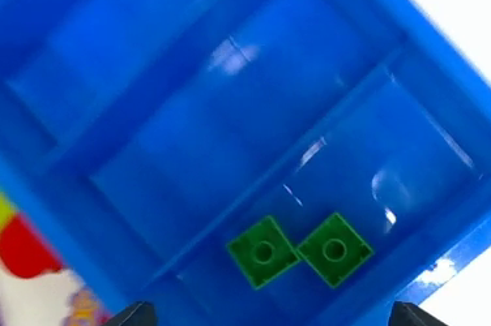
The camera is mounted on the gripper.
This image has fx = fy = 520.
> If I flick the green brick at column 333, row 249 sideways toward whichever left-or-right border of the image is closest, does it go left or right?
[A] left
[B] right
[B]
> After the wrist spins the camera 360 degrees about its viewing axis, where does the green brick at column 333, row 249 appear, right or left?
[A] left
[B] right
[B]
